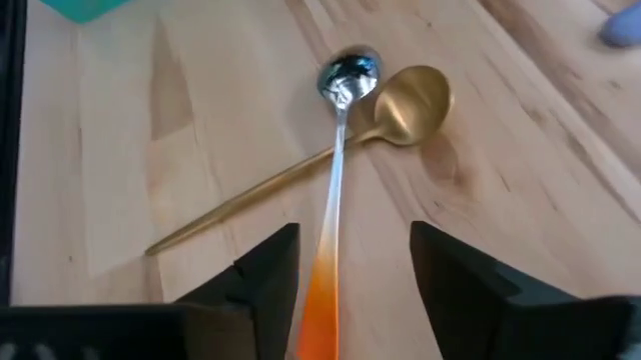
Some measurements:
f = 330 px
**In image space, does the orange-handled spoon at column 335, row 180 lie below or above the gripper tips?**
The orange-handled spoon at column 335, row 180 appears above the gripper tips in the picture.

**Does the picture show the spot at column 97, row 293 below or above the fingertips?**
In the picture, the spot at column 97, row 293 is below the fingertips.

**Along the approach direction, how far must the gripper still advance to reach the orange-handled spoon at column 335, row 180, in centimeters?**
5.7 cm or so.

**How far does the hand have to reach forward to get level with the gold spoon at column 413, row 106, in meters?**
0.067 m.

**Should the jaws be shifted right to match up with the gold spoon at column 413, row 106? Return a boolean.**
True

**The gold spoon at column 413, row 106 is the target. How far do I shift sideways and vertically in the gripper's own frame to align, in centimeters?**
Move 3.2 cm right and 3.3 cm up.

